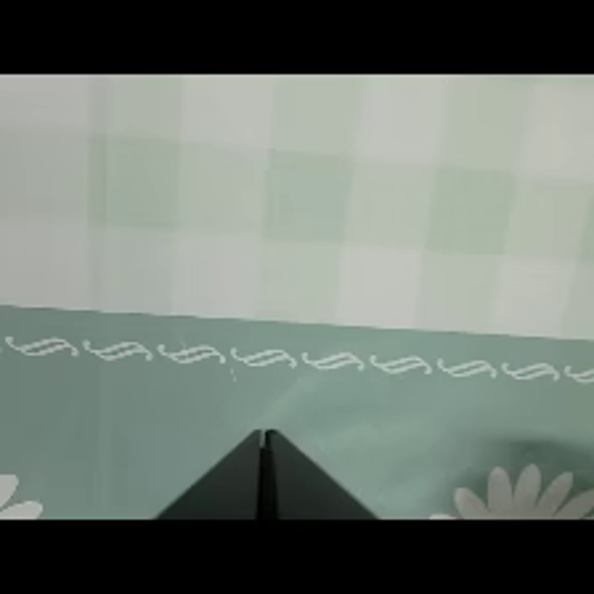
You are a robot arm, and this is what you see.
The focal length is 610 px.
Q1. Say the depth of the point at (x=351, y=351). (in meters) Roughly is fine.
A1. Roughly 0.32 m from the viewpoint.

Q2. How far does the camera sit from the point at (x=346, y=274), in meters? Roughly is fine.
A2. Close to 0.31 m.

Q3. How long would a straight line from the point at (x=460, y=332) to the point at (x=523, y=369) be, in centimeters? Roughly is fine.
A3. approx 4 cm

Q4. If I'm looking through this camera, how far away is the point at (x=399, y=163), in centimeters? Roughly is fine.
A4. About 29 cm.

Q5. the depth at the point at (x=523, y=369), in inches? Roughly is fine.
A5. Looks like 13 in.

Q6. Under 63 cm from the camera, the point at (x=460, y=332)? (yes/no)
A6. yes

